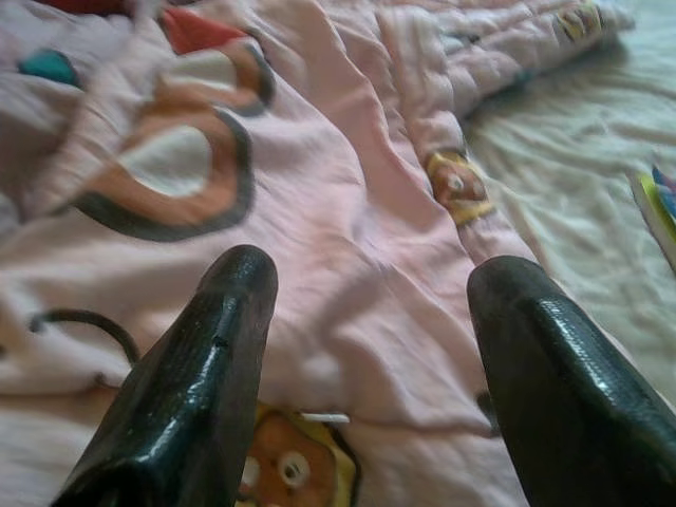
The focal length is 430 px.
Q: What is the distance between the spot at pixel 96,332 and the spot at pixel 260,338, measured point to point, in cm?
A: roughly 7.6 centimeters
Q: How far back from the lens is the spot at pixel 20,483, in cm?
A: roughly 11.0 centimeters
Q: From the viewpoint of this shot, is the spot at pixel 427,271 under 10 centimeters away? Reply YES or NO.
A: NO
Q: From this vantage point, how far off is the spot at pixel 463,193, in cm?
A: roughly 28.5 centimeters
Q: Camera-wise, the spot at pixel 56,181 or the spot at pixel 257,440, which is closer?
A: the spot at pixel 257,440
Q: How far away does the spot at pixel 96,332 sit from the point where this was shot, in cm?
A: roughly 13.6 centimeters
